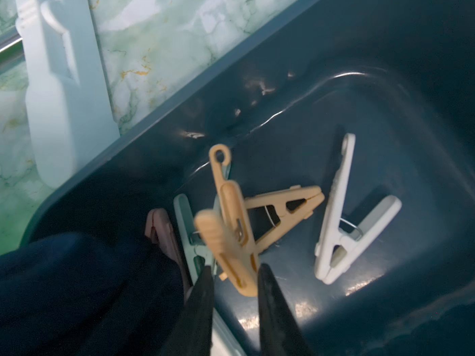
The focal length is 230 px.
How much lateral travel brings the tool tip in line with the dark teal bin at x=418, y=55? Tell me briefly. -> I'd say 3.7 in to the right.
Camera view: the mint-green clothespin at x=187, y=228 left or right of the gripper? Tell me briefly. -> Hmm, left.
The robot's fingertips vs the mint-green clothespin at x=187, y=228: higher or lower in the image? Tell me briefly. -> The robot's fingertips are lower in the image.
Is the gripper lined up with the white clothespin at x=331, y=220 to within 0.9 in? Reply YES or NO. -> NO.
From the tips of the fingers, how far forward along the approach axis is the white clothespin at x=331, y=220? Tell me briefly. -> 1.3 in in the pointing direction.
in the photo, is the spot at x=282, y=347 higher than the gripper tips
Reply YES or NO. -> NO.
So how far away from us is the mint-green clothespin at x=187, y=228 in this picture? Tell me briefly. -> Depth: 5.6 in.
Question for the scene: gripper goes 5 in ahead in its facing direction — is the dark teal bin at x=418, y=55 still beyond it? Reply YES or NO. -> NO.
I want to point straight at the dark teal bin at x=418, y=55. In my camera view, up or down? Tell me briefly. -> Up, toward the dark teal bin at x=418, y=55.
